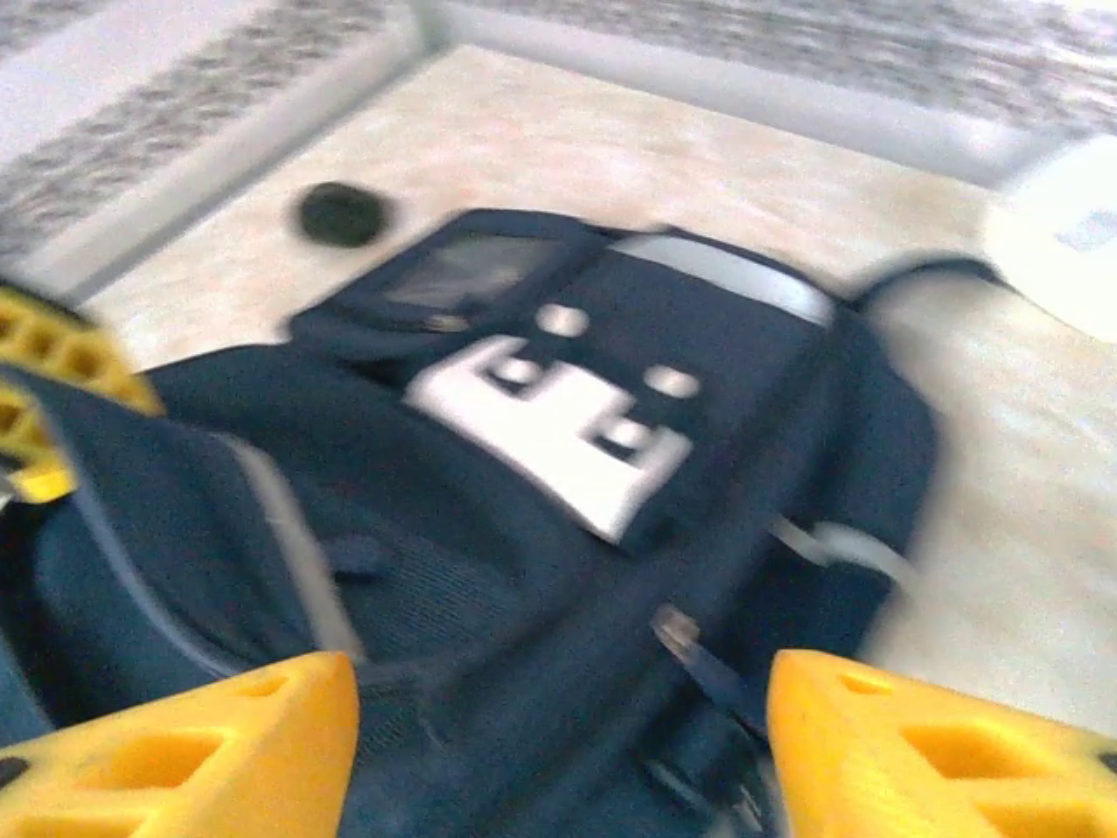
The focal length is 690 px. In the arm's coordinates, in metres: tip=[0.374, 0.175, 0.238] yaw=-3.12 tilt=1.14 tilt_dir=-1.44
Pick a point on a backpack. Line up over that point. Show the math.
Backpack: pixel (561, 446)
Where the gripper would land: below the image
Offset right in the image: about -0.029 m
Offset up in the image: about 0.135 m
Image right, in the arm's axes = (cos(yaw), sin(yaw)) = (cos(-3.12), sin(-3.12)) = (-1.000, -0.022)
Image up, in the arm's axes = (-sin(yaw), cos(yaw)) = (0.022, -1.000)
Move = offset right * image right + offset up * image up = -0.029 * (-1.000, -0.022) + 0.135 * (0.022, -1.000) = (0.032, -0.134) m
New position = tip + move = (0.374, 0.175) + (0.032, -0.134) = (0.406, 0.041) m
Length of the move = sqrt(0.032^2 + (-0.134)^2) = 0.138 m
Lined up before moving (within 0.02 m)? 0.138 >= 0.02, so no
